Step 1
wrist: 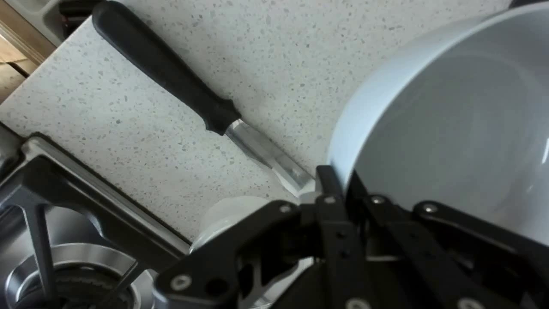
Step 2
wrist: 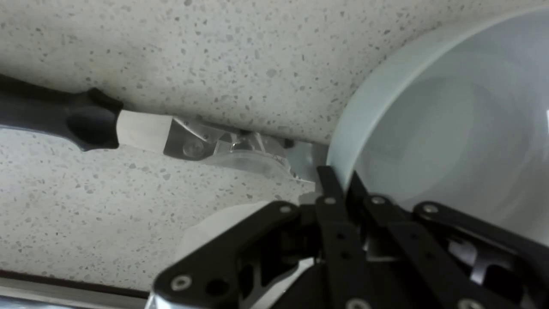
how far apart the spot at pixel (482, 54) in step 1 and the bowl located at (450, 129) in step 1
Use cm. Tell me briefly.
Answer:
That's roughly 5.2 centimetres.
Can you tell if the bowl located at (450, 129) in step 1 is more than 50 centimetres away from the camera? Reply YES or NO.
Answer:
NO.
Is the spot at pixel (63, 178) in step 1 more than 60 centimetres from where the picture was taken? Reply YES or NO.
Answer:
NO.
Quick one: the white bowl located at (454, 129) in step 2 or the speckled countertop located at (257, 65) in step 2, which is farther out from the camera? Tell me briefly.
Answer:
I think the white bowl.
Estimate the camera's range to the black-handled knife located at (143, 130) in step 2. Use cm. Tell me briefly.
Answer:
Looks like 17.9 centimetres.
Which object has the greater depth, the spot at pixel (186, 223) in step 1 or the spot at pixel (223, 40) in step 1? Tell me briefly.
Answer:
The more distant is the spot at pixel (186, 223) in step 1.
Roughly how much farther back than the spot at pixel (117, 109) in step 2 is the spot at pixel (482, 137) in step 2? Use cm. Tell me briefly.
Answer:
Just about 4.3 centimetres.
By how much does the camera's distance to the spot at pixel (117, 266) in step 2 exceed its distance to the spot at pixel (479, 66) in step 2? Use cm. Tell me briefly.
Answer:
3.3 centimetres, approximately.
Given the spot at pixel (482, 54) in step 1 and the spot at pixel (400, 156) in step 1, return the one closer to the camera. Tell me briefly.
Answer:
Should be the spot at pixel (482, 54) in step 1.
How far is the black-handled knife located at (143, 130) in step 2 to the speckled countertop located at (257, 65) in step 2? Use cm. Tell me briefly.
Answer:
Around 7.5 centimetres, point to point.
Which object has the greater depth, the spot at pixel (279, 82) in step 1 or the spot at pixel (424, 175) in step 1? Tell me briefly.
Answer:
That's the spot at pixel (279, 82) in step 1.
